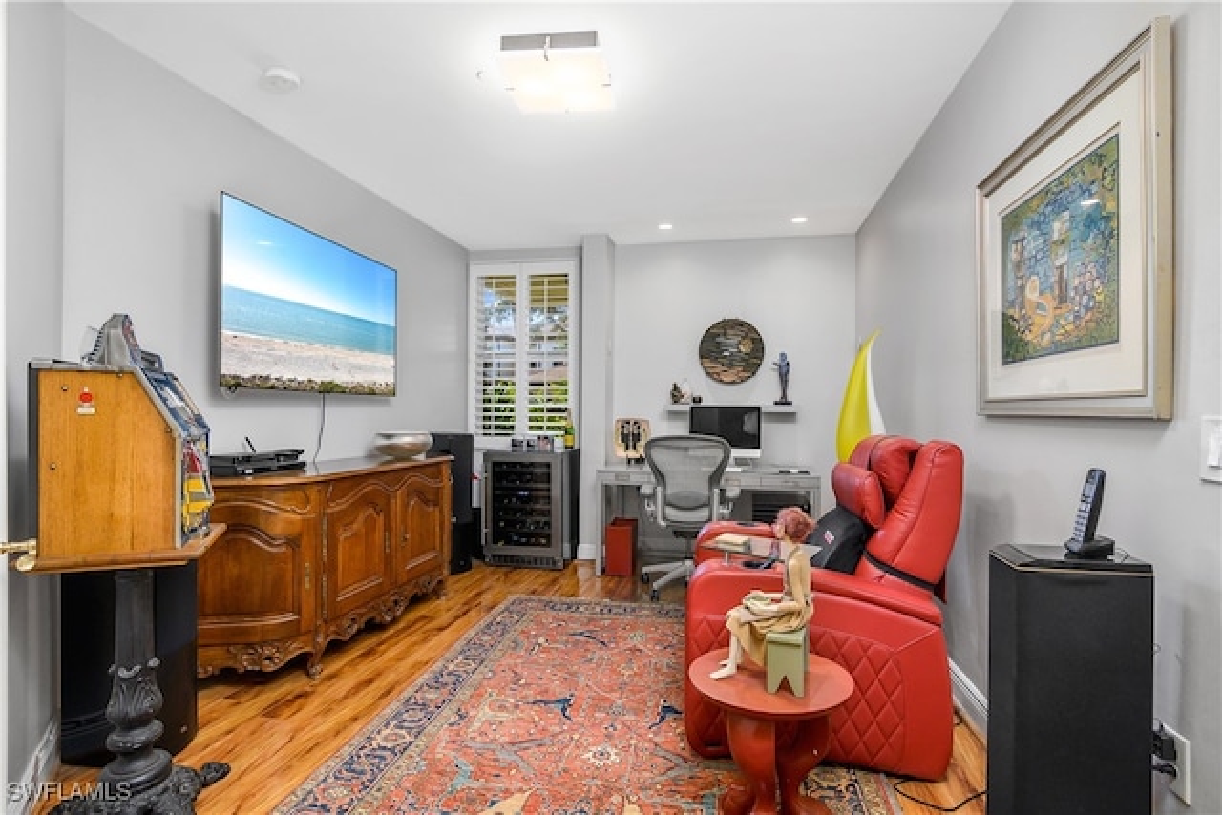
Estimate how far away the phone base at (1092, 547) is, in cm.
128.7
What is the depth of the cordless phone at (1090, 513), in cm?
130.1
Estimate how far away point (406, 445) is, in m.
3.387
